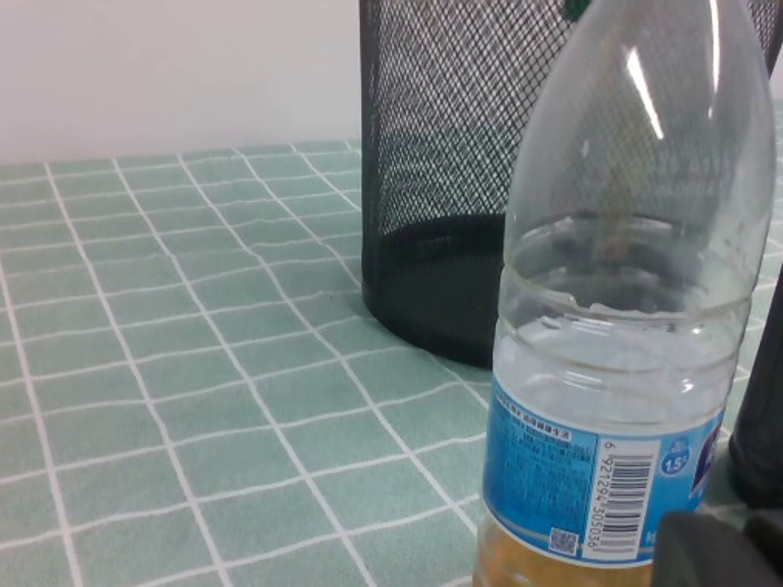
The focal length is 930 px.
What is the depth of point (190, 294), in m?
0.517
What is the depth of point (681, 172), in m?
0.213
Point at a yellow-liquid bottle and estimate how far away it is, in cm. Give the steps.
Location: (624, 385)
Endpoints: (496, 327), (735, 366)
Size in the image = √((735 - 496)² + (366 - 327)²) = 242 px
True size ≈ 6.0 cm
Distance from the camera = focal length × true size / size in the image = 930 × 6.0 / 242 = 23.1 cm
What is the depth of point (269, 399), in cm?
43.0
